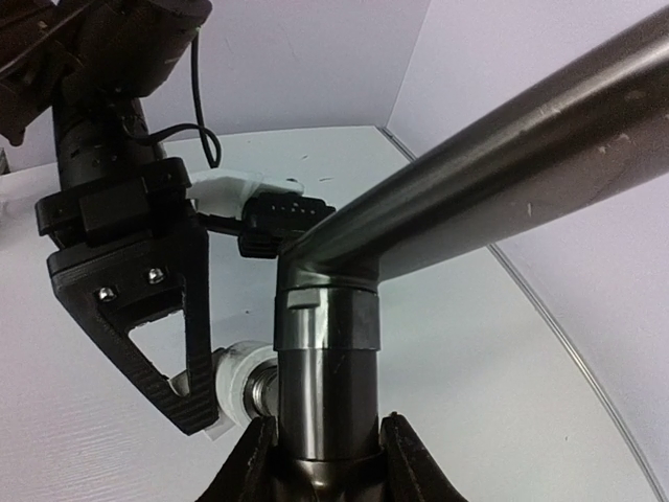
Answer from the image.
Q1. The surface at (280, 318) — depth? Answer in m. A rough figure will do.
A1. Measured from the camera, the surface at (280, 318) is 0.09 meters away.

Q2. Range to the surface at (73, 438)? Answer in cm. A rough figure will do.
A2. The z-distance from the camera to the surface at (73, 438) is 23 centimeters.

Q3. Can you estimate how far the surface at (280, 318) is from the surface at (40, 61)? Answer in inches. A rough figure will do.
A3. The Euclidean distance from the surface at (40, 61) to the surface at (280, 318) measures 7 inches.

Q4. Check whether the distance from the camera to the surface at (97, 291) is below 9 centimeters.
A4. No

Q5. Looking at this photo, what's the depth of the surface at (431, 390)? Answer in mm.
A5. The estimated depth of the surface at (431, 390) from the camera is 340 millimeters.

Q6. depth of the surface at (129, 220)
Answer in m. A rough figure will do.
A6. The surface at (129, 220) sits 0.12 meters from the camera.

